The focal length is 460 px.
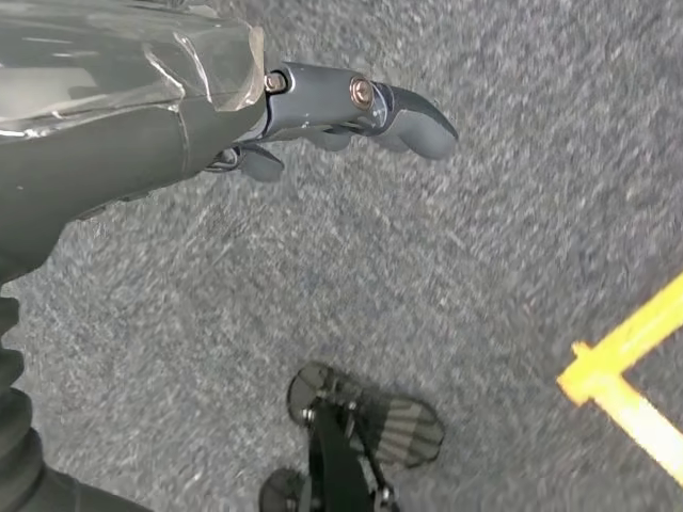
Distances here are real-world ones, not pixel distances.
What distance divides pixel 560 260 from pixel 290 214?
0.298 metres

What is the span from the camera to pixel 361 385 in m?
0.516

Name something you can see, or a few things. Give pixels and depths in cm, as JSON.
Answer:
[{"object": "grey carpet", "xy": [486, 245], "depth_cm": 48.5}]

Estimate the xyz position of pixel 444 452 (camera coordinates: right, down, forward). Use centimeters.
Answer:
(10.9, 20.8, 48.5)

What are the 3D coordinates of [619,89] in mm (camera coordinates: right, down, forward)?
(276, -166, 457)

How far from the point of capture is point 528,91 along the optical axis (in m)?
0.481

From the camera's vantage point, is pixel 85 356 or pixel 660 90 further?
pixel 85 356

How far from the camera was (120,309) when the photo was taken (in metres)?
0.609

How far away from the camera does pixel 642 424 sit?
0.435 m

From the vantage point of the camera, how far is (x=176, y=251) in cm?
59.1

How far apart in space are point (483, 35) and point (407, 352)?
35.2 cm

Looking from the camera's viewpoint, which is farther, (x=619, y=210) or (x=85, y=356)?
(x=85, y=356)

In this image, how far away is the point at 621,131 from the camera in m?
0.455

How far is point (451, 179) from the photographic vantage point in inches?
19.60

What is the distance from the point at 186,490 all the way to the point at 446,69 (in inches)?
23.01

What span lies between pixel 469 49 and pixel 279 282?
0.335 meters

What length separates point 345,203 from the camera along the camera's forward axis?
53.1 centimetres
